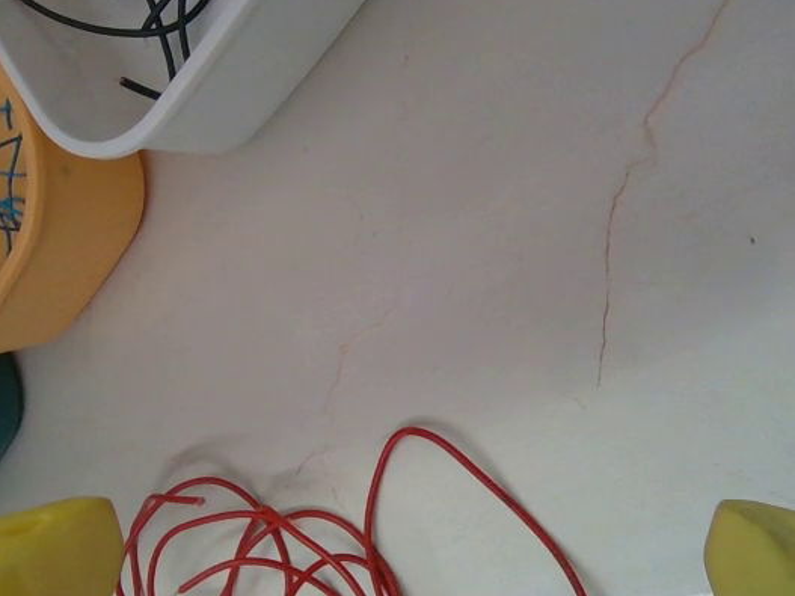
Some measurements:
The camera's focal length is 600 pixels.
- How far left or right of the fingertips is the white bin @ (243, 100)?
A. 6.3 cm to the right
B. 6.3 cm to the left
- B
- Along the approach direction, how far must the gripper still advance to reach the white bin @ (243, 100)?
A. 33.1 cm
B. 16.4 cm
- B
